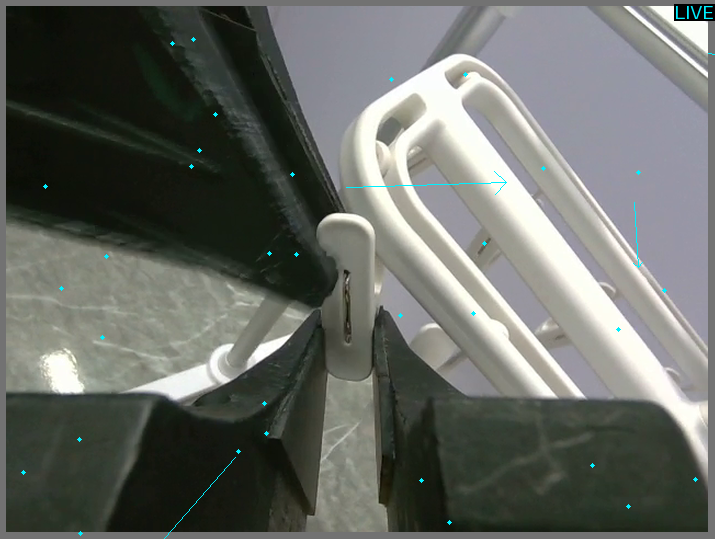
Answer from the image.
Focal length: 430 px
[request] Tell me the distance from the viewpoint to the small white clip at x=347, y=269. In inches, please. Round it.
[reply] 4 inches.
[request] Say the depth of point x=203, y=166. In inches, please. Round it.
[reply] 4 inches.
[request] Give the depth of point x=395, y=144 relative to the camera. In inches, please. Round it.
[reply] 5 inches.
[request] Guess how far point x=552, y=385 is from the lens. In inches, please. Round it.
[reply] 5 inches.
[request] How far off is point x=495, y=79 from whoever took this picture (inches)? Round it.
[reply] 7 inches.
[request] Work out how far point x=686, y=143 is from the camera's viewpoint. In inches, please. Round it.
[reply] 14 inches.
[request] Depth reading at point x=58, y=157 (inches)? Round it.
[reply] 4 inches.
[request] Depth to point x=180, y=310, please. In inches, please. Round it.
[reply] 22 inches.
